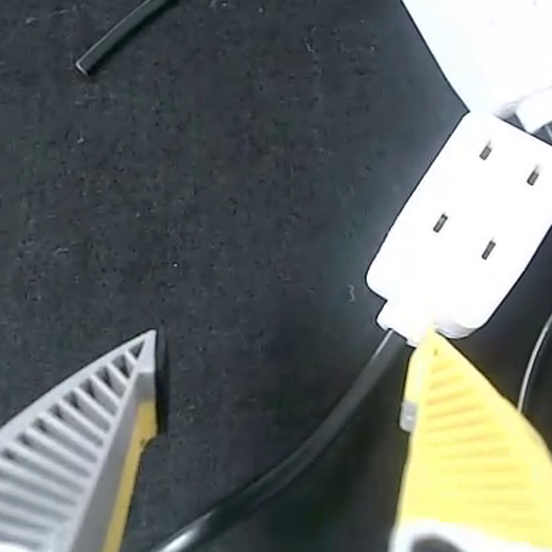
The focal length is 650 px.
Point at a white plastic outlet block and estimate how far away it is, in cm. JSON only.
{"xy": [465, 234], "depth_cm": 15.2}
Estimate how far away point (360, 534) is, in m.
0.153
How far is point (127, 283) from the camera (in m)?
0.178
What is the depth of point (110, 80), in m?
0.199
